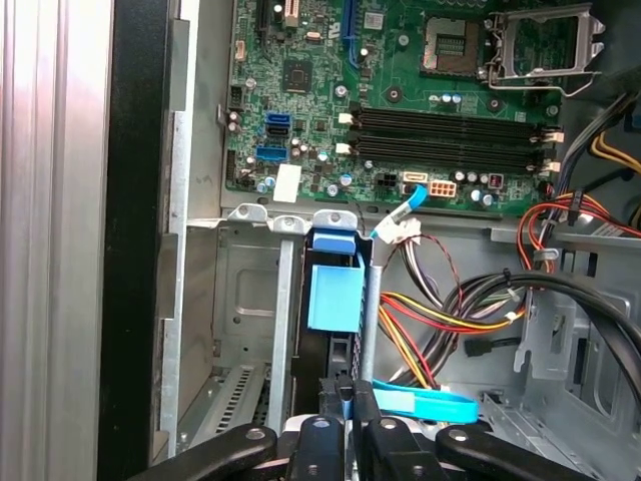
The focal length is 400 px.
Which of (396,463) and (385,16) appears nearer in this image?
(396,463)

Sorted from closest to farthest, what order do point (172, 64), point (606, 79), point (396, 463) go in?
1. point (396, 463)
2. point (172, 64)
3. point (606, 79)

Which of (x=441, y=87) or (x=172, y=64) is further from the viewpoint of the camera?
(x=441, y=87)

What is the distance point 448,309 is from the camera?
0.889 ft

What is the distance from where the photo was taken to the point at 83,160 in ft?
1.019

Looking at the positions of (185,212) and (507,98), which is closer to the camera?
(185,212)

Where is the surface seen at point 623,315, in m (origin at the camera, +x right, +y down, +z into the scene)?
(0.162, 0.037, 0.209)

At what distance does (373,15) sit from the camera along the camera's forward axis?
28.8cm

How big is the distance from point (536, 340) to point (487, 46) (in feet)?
0.697

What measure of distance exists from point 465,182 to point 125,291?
24.3cm

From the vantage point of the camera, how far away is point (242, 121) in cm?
29.2

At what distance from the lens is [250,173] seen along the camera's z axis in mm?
294

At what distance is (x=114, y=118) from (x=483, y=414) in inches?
12.00

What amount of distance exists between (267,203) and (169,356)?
170 millimetres

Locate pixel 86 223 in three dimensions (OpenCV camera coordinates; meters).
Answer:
(-0.187, -0.017, 0.314)

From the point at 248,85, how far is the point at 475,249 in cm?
21.3

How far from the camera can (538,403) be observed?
0.296 meters

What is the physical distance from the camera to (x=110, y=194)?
5.46 inches

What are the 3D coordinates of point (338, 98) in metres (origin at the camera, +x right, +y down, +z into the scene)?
(0.013, -0.108, 0.291)

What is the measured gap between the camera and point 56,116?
30.7 cm

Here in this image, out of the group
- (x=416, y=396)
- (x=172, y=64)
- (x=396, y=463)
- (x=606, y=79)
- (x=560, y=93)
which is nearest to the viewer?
(x=396, y=463)

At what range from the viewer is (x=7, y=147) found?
308 millimetres

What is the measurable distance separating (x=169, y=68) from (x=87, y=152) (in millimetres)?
217
